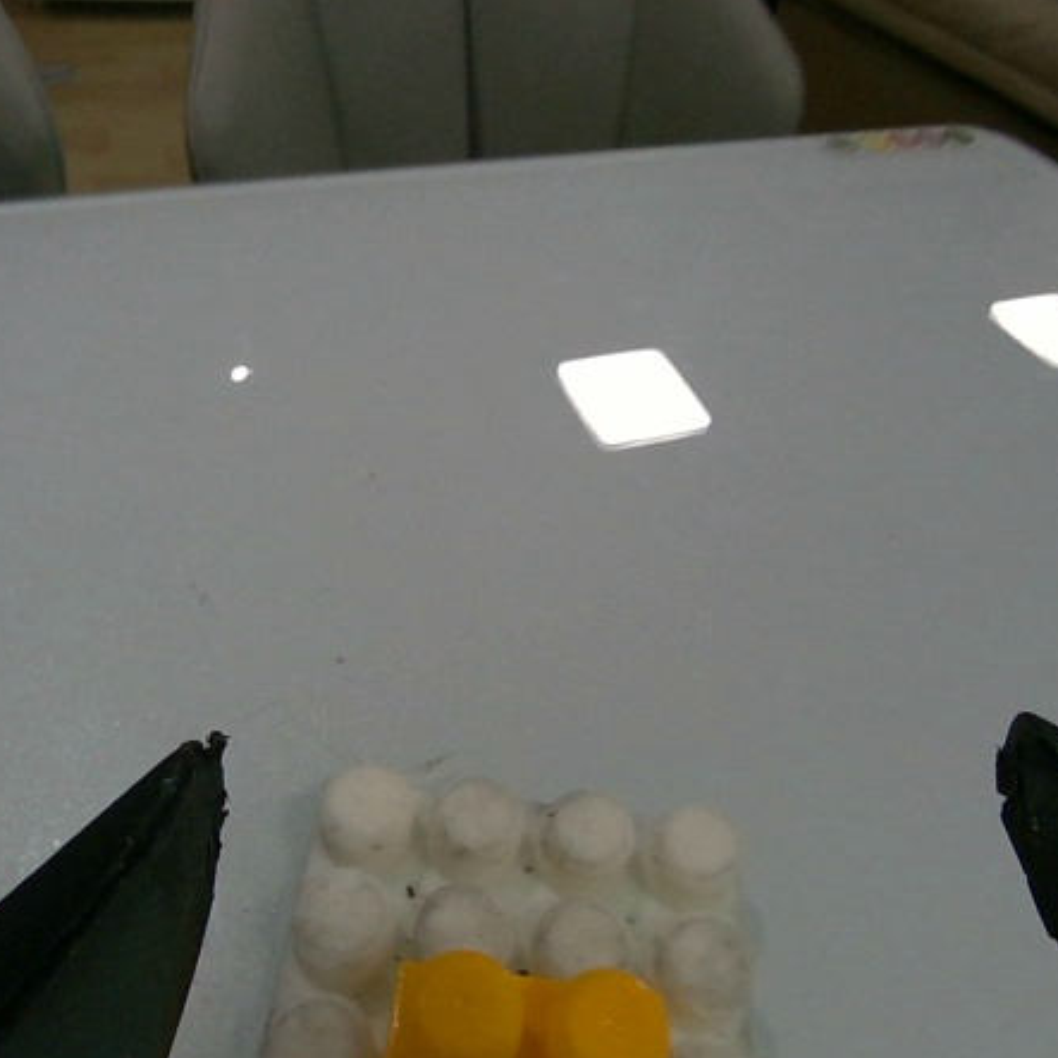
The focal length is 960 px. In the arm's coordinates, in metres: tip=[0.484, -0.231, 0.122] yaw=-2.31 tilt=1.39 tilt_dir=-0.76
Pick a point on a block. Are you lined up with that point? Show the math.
Block: pixel (526, 1025)
Spot straight below the gripper: below the picture
Offset right in the picture ≈ 0.017 m
Offset up in the picture ≈ 0.020 m
Picture right, in the arm's axes = (cos(yaw), sin(yaw)) = (cos(-2.31), sin(-2.31)) = (-0.674, -0.739)
Picture up, in the arm's axes = (-sin(yaw), cos(yaw)) = (0.739, -0.674)
Move = offset right * picture right + offset up * picture up = 0.017 * (-0.674, -0.739) + 0.020 * (0.739, -0.674) = (0.003, -0.026) m
Goal = tip + move = (0.484, -0.231) + (0.003, -0.026) = (0.487, -0.257) m
Length of the move = sqrt(0.003^2 + (-0.026)^2) = 0.026 m
Lined up (within 0.02 m)? 0.026 >= 0.02, so no
